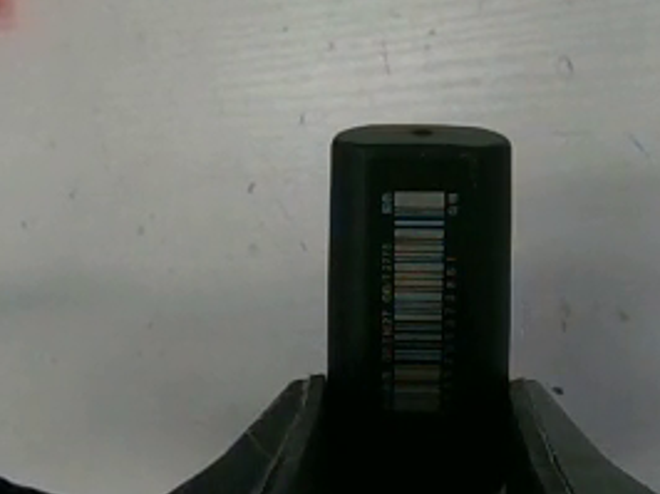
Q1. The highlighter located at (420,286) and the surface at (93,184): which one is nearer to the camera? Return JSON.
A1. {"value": "highlighter located at (420,286)"}

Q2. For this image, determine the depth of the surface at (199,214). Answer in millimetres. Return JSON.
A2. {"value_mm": 305}

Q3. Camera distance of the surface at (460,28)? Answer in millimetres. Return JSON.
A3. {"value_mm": 257}

